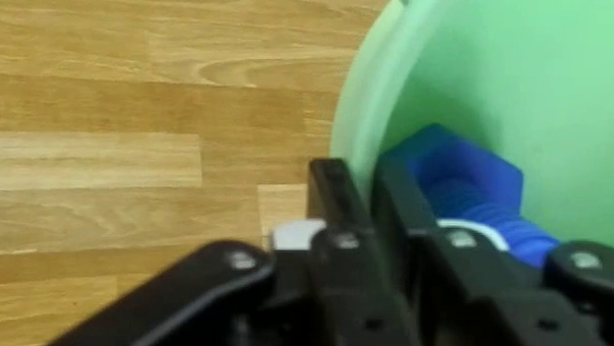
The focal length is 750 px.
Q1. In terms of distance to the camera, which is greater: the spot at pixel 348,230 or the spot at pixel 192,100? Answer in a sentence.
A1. The spot at pixel 192,100 is more distant.

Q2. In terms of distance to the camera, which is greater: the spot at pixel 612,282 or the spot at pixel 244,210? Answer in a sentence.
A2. The spot at pixel 244,210 is more distant.

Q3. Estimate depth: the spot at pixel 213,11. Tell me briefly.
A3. 39.4 centimetres.

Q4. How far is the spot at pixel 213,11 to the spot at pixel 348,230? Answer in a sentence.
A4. They're about 28.4 centimetres apart.

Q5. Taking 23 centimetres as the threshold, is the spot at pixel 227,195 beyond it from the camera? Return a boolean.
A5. true

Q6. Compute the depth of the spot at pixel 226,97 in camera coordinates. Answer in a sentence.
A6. The depth is 39.3 centimetres.

